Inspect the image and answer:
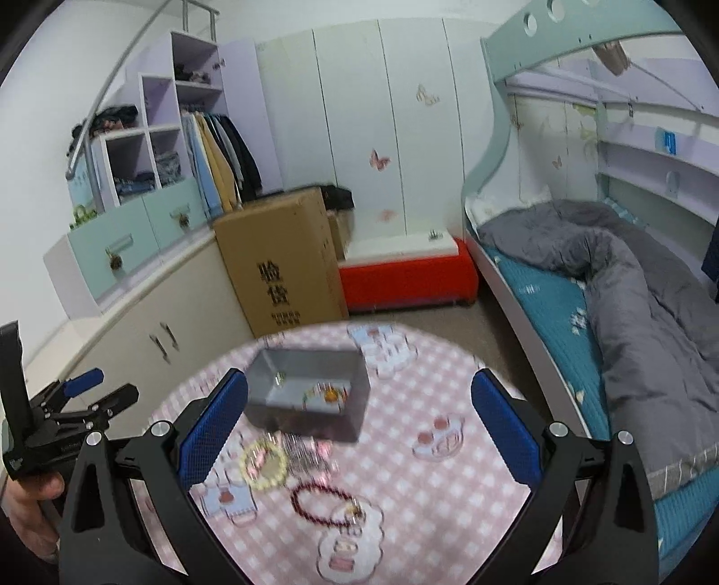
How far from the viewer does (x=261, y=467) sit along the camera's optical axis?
25.8 cm

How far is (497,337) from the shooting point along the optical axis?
1323 mm

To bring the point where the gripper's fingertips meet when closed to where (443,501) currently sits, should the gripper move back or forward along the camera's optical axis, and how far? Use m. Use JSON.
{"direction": "forward", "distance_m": 0.070}

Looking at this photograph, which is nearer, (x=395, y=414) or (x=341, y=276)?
(x=395, y=414)

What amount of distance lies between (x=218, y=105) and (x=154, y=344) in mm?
1460

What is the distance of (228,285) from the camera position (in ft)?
3.931

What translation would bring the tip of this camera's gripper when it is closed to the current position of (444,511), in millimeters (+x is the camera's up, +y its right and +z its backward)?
(-166, 79, -60)

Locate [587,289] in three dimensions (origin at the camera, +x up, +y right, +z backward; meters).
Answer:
(0.014, 0.883, -0.802)

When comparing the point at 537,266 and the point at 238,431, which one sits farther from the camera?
the point at 537,266

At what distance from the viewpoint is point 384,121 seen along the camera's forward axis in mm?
1396

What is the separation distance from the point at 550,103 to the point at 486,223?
1.027 metres

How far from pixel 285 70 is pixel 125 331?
1618 mm

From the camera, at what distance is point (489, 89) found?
1.194 meters

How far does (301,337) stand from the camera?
464 millimetres

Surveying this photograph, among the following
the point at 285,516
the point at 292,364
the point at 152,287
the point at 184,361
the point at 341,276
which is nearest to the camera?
the point at 285,516

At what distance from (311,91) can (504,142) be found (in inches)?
47.51

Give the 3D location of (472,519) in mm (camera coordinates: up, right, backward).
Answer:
(-206, 104, -175)

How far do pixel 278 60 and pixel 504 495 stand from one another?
6.602 ft

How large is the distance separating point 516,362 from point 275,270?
118.5 centimetres

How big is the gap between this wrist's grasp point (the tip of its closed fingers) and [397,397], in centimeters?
22.2

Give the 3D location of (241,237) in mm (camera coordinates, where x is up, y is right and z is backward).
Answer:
(231, -490, -1075)

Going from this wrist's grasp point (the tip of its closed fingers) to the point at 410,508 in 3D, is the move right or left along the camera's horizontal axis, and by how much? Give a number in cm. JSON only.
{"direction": "right", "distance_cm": 4.7}

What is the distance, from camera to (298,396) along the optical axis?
1.143ft

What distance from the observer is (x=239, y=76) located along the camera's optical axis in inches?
46.76

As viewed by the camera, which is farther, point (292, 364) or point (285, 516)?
point (292, 364)

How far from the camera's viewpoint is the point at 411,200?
1633 mm

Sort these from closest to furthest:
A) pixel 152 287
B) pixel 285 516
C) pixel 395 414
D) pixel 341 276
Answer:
1. pixel 285 516
2. pixel 395 414
3. pixel 152 287
4. pixel 341 276
